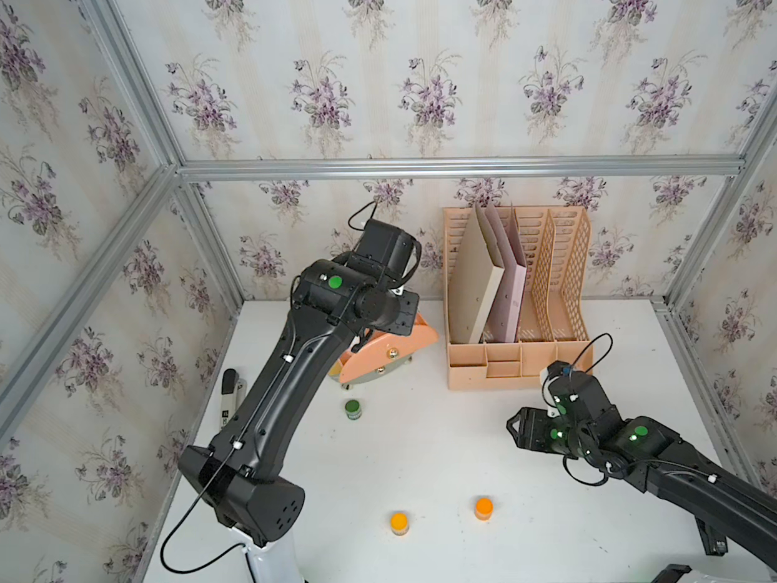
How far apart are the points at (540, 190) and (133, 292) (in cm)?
86.5
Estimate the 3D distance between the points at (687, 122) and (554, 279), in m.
0.45
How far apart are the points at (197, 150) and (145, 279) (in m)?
0.29
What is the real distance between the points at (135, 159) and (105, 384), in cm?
42.1
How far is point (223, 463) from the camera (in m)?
0.44
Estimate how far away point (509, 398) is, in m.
1.02
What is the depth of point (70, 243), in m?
0.71
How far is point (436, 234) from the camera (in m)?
1.12
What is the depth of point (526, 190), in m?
1.05
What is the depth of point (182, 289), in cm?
101.7
